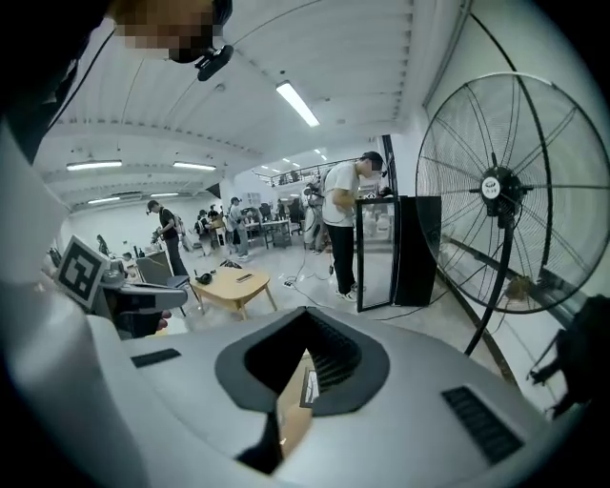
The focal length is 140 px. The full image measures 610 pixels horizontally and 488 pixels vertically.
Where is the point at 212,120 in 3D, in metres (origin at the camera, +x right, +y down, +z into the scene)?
(-1.855, -2.230, 2.004)

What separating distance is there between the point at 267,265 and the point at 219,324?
173.4 cm

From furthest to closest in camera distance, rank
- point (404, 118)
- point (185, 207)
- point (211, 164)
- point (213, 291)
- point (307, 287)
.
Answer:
point (185, 207) → point (211, 164) → point (404, 118) → point (307, 287) → point (213, 291)

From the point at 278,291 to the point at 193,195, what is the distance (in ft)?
18.79

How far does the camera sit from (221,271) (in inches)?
60.26

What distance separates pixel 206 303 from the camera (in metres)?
1.61

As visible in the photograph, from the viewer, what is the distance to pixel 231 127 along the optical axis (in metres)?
2.44

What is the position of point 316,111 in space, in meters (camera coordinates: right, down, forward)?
(0.174, -2.569, 2.424)

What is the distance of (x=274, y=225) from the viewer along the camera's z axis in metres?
4.59

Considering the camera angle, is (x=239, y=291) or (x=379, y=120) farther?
(x=379, y=120)

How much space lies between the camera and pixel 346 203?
115.4cm

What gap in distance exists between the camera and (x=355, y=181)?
1189 millimetres

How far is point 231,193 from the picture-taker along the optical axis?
191.65 inches

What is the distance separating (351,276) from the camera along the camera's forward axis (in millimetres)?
1532

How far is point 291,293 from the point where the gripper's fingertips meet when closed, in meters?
1.86

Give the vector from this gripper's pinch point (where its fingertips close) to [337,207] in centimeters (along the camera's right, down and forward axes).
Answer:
(28.0, -32.3, 119.9)

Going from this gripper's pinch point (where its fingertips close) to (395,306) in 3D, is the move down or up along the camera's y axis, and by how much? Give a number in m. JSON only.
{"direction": "down", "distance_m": 0.671}

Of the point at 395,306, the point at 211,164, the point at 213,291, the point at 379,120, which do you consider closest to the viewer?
the point at 213,291

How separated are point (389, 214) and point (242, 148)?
4.29 metres

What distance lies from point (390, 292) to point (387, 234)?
0.60 m

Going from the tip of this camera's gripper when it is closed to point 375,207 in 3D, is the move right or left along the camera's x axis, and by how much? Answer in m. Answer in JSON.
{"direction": "right", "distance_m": 0.547}

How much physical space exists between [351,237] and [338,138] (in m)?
3.30

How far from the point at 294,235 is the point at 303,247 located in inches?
34.67

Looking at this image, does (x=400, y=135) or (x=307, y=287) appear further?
(x=400, y=135)

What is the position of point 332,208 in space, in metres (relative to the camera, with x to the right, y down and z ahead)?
(0.226, -0.268, 1.346)

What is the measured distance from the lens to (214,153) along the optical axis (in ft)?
11.21

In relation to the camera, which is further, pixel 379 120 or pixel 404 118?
pixel 379 120
